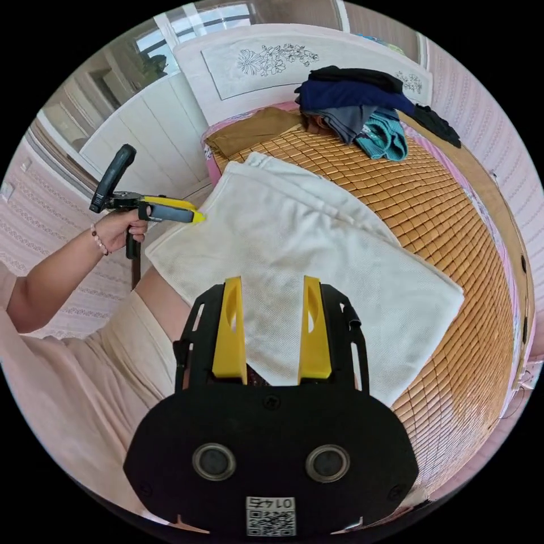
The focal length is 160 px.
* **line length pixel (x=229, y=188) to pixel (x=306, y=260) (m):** 0.23
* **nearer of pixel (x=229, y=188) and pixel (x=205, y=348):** pixel (x=205, y=348)
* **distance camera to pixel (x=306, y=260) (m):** 0.24
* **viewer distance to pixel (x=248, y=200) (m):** 0.29
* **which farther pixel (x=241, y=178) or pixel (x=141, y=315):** pixel (x=241, y=178)
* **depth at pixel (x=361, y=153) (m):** 0.36
